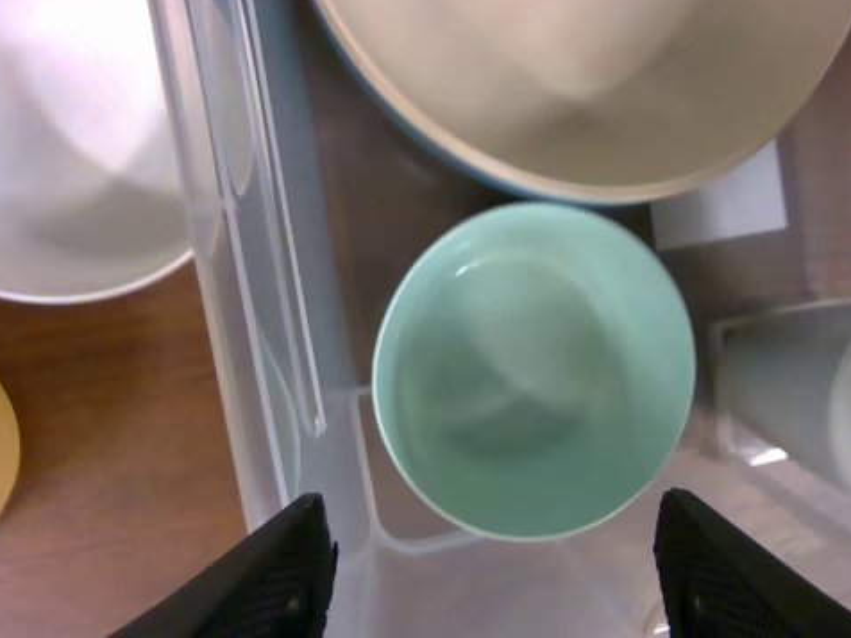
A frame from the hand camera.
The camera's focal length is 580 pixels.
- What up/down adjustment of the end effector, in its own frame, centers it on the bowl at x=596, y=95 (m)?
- Up 0.049 m.
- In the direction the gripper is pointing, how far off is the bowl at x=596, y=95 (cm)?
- About 18.4 cm.
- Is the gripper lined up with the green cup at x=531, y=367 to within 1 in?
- No.
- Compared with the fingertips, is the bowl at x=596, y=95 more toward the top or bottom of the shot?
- Top.
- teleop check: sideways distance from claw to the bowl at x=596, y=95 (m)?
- Right 0.040 m.
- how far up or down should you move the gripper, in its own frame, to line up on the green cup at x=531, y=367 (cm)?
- Down 5.8 cm.
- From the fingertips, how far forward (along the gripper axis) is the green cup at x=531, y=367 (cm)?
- About 14.7 cm.
